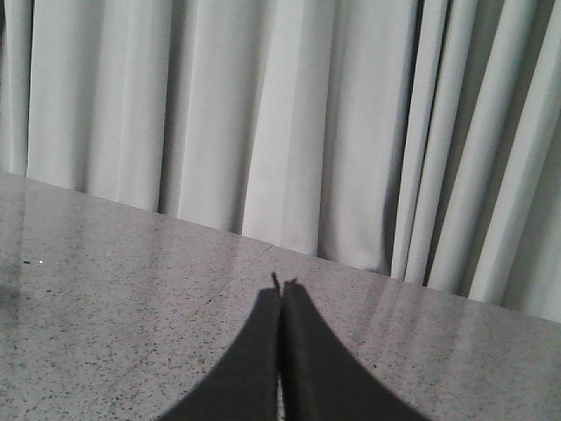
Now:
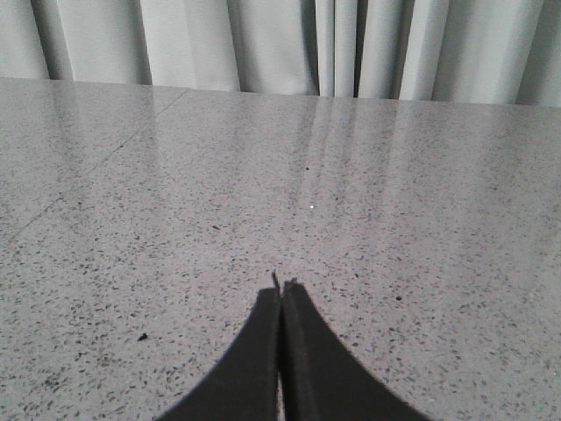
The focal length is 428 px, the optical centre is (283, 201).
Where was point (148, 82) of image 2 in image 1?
[238, 233]
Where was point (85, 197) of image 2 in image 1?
[174, 354]
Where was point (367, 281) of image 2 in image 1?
out of view
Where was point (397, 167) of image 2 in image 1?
[464, 384]
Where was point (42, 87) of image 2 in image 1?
[151, 220]
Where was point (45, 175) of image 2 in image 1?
[144, 320]
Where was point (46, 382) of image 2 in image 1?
out of view
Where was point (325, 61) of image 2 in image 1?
[400, 246]
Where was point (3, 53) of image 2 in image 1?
[128, 185]
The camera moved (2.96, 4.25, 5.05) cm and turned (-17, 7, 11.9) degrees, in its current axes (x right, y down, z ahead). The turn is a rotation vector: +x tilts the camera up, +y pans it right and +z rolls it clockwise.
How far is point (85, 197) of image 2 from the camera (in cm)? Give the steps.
Same point in image 1: (174, 354)
Lens distortion: small
Without the rotation = (174, 354) rotated by (17, -7, -11.9) degrees = (146, 248)
Parallax in x = 146 − 85 = 61 px
Pixels from centre = 146 − 283 = -137 px
Depth = (focal length × move right − pixels from centre × move ahead) ÷ parallax = (428 × 2.96 − (-137) × 5.05) ÷ 61 = (1266.88 − (-691.85)) ÷ 61 = 1958.73 ÷ 61 = 32.1 cm
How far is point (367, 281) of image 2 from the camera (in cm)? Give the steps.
Same point in image 1: out of view, so can't triangulate
Depth ≈ 24.6 cm
